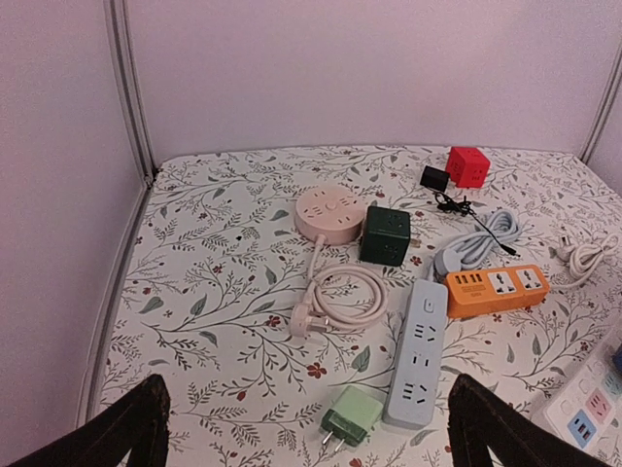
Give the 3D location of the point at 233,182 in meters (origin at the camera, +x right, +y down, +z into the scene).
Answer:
(-0.128, -0.079, 0.558)

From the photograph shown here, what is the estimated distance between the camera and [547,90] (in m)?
0.62

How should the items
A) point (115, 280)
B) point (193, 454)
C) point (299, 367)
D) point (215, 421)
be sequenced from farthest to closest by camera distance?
point (115, 280) → point (299, 367) → point (215, 421) → point (193, 454)

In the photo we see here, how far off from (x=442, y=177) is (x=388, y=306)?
0.958 feet

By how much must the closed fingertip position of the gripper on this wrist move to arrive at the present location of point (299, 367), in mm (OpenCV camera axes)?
(-9, 89, 227)

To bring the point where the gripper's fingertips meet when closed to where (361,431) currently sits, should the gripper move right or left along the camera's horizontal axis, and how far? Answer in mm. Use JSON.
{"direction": "right", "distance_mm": 45}

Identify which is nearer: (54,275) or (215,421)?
(215,421)

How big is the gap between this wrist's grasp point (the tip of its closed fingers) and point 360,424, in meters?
0.20

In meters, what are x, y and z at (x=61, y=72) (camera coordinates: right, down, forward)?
(-0.309, -0.195, 0.304)

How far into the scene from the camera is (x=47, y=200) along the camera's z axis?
294 mm

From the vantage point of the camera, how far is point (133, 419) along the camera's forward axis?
70 millimetres

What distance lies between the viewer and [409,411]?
259 mm

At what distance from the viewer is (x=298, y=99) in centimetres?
59.1

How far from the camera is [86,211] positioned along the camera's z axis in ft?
1.27

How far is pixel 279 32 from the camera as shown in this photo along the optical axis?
1.637 feet

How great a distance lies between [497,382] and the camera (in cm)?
29.8

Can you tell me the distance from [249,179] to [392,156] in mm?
291

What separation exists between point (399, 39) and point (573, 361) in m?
0.59

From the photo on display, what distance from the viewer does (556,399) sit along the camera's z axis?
24.5cm

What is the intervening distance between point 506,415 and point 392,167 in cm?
58.1

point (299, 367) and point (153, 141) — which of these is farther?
point (153, 141)

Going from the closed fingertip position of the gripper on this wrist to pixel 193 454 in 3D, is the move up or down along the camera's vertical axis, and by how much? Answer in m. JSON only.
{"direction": "down", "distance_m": 0.155}

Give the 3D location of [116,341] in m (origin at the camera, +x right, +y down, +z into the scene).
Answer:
(-0.221, 0.130, 0.322)

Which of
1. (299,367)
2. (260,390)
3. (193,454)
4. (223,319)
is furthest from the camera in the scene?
(223,319)

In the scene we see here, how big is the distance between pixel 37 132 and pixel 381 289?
17.32 inches

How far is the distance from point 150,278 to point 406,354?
0.32 meters
